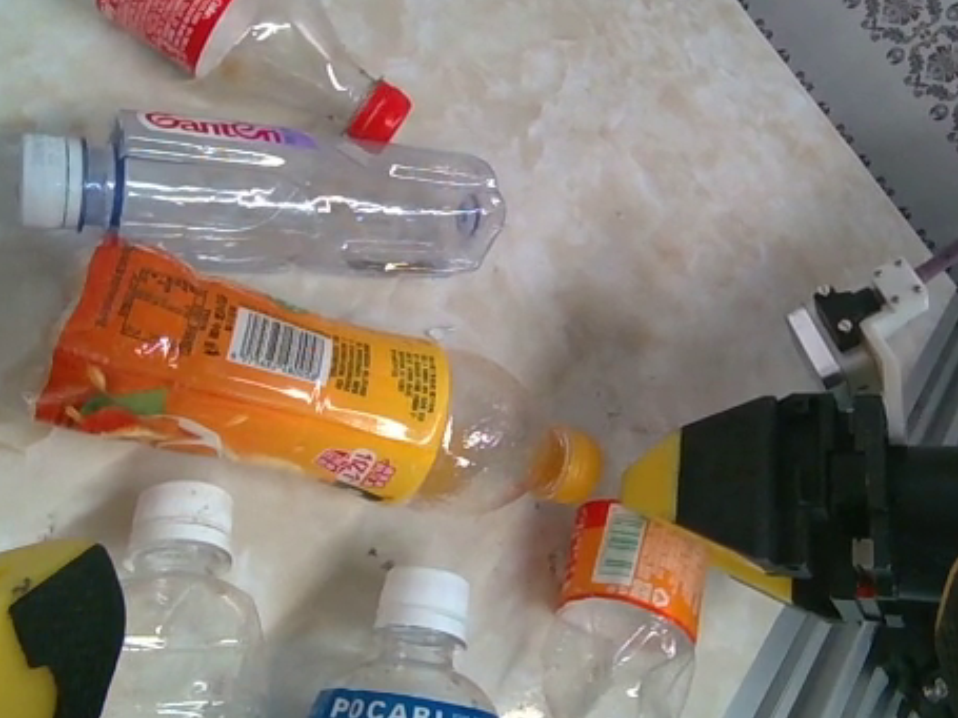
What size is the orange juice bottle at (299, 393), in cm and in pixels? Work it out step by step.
Real span ≈ 19.9 cm
Edges: (63, 324), (596, 481)
Span in the image = √((596 − 63)² + (481 − 324)²) = 556 px
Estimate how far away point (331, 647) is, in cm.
29.4
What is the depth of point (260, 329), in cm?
26.5
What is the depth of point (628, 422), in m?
0.414
